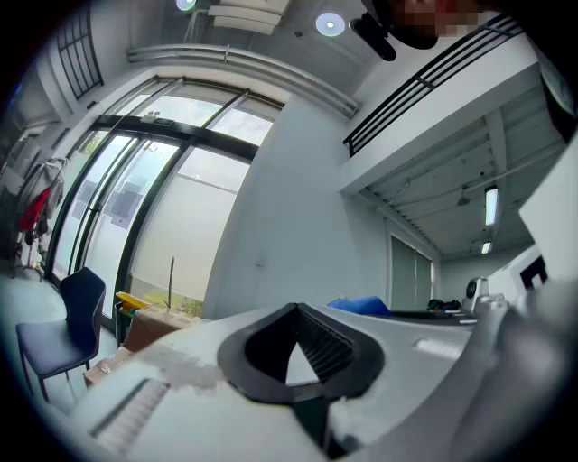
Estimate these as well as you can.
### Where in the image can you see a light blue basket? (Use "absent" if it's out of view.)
absent

